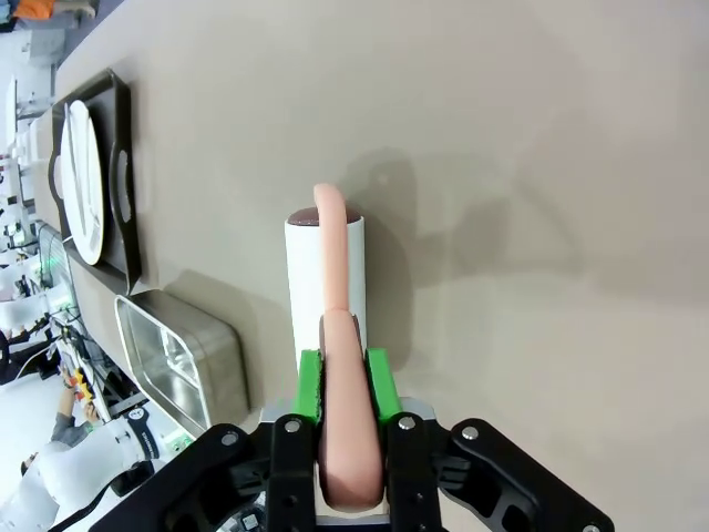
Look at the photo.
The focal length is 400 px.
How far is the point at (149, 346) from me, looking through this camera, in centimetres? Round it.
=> 44 centimetres
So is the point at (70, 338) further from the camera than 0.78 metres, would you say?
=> yes
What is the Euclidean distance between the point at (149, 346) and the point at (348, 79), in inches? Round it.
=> 15 inches
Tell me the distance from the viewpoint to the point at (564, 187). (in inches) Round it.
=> 6 inches
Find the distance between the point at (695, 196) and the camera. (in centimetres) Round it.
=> 12 centimetres
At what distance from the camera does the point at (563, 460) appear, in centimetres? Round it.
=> 19 centimetres
